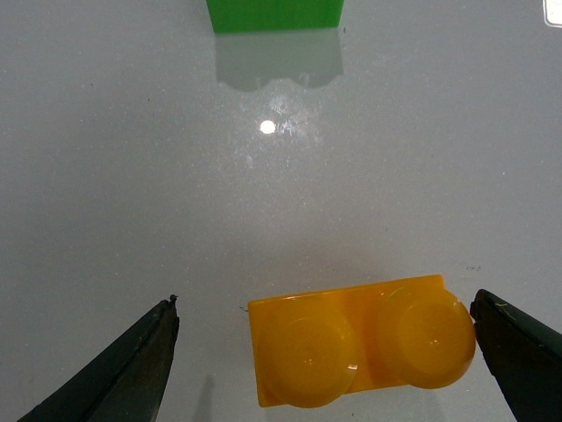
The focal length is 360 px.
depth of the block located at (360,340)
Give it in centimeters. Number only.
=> 10.0
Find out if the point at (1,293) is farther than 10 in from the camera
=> no
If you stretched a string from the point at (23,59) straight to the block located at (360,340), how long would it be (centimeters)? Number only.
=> 20.4
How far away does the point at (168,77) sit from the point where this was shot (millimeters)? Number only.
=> 179
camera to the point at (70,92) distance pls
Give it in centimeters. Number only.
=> 17.7
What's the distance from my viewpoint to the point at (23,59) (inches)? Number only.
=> 7.1
